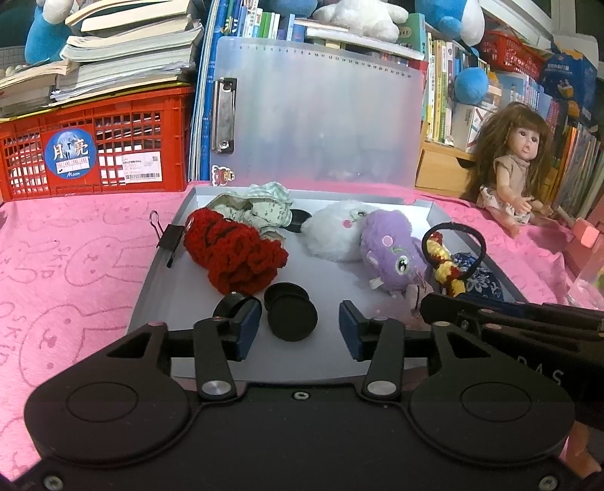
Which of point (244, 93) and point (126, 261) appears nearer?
point (126, 261)

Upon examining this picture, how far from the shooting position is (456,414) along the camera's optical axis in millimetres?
45

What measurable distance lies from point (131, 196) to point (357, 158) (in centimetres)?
32.8

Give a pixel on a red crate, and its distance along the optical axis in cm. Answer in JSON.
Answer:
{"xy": [94, 151], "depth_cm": 30.4}

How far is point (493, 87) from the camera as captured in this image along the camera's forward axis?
1.330 ft

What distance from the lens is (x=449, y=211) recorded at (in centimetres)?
40.6

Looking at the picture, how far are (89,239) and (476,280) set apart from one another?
0.373 m

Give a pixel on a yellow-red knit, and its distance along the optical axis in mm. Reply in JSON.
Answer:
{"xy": [449, 264], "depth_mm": 203}

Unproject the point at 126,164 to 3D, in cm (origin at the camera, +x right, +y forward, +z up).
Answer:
(-23.8, 32.2, 10.0)

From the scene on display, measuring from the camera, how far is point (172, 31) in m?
0.246

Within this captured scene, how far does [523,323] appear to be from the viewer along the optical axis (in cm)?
7.8

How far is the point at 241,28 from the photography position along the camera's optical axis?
286 mm

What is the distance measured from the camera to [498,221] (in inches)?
15.70

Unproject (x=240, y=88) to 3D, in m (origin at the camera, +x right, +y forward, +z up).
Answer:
(-0.076, 0.316, 0.189)

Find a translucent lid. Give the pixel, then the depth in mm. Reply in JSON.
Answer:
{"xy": [321, 113], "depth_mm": 364}

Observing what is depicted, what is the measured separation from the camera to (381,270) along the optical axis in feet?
0.688

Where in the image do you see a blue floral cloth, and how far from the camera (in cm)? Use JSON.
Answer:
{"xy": [479, 280], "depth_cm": 20.0}

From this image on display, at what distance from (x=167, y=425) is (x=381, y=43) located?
18.94 inches

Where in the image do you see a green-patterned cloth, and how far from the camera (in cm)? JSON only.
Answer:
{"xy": [264, 208], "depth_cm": 24.8}

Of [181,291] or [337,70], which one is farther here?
[337,70]

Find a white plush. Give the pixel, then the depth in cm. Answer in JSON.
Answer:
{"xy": [336, 234], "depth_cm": 24.3}

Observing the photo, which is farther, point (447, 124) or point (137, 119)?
point (447, 124)

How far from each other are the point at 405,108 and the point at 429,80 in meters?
0.135
